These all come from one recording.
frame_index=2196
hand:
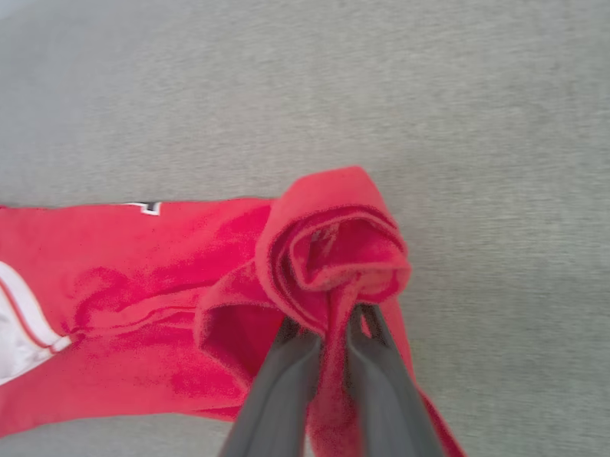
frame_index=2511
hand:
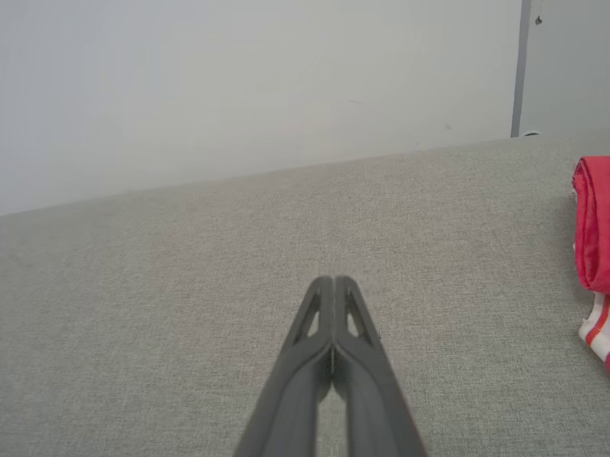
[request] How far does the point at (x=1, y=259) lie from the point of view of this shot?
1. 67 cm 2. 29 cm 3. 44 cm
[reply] 3
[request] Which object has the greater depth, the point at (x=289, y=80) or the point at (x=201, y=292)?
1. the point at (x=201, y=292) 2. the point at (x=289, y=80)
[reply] 2
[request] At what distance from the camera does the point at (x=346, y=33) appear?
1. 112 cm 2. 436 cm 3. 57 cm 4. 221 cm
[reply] 3
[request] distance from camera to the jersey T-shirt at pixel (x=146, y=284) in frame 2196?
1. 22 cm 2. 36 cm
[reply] 1
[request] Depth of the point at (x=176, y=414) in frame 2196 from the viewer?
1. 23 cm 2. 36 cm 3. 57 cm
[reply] 1
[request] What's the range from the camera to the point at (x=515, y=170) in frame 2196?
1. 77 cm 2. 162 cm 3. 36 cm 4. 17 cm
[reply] 4
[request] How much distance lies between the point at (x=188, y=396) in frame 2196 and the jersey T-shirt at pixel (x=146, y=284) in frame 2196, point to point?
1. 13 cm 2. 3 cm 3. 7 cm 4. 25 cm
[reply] 3
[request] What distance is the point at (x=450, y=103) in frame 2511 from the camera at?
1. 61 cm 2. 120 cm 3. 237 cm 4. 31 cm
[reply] 1
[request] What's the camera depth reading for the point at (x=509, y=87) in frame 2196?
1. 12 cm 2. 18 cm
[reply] 2
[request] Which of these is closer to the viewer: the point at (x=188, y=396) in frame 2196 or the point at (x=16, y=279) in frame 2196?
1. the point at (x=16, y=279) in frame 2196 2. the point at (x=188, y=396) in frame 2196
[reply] 2
